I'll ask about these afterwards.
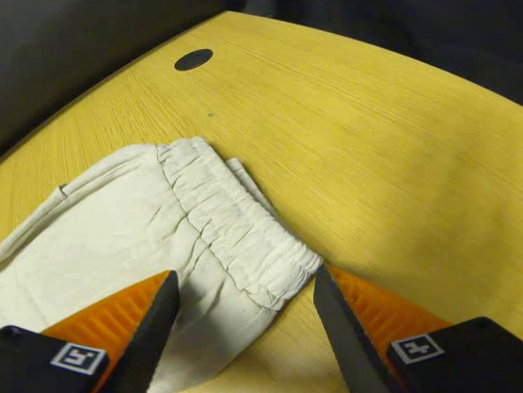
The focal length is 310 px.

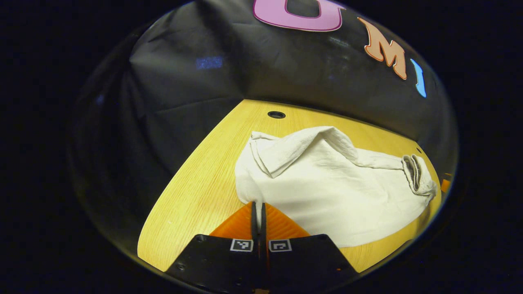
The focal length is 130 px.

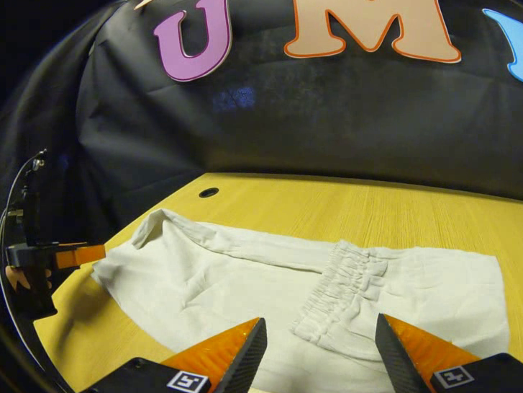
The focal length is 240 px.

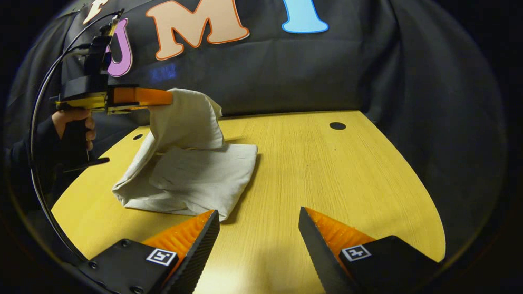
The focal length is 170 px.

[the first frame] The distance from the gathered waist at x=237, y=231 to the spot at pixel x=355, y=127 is 5.3 inches.
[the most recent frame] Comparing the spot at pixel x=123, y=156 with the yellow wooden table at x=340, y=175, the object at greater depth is the spot at pixel x=123, y=156.
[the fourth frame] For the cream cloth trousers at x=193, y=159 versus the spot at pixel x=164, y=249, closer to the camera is the spot at pixel x=164, y=249.
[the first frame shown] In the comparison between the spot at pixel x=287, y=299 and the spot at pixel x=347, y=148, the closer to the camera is the spot at pixel x=287, y=299.
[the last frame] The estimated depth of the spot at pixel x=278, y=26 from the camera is 17.2 inches.
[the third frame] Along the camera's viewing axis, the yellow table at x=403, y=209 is 15.4 inches out.
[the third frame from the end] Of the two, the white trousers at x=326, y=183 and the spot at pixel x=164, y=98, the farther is the spot at pixel x=164, y=98.
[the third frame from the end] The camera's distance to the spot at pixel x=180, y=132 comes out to 17.0 inches.
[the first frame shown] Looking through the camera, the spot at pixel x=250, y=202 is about 7.4 inches away.
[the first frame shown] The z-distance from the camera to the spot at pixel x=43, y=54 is 12.6 inches.
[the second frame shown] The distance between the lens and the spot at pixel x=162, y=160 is 17.2 inches.
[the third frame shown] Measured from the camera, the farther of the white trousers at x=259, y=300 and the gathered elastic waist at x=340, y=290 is the white trousers.
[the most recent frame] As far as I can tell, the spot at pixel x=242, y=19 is 16.2 inches from the camera.
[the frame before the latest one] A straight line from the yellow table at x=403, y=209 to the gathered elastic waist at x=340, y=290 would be 11.0 inches long.
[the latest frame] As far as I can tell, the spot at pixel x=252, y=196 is 12.5 inches from the camera.
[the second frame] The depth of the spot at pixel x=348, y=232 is 4.2 inches.
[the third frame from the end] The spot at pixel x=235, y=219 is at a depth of 4.0 inches.
